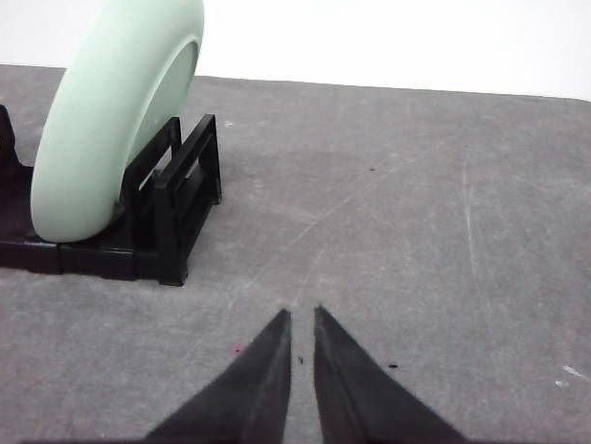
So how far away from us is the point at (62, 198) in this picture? It's about 22.4 cm away.
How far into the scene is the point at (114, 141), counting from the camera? Approximately 22.2 cm.
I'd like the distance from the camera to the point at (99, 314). Around 27.2 cm.
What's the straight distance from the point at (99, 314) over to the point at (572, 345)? Best guess: 29.1 cm.
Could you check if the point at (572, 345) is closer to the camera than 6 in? no
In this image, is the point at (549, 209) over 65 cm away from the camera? no
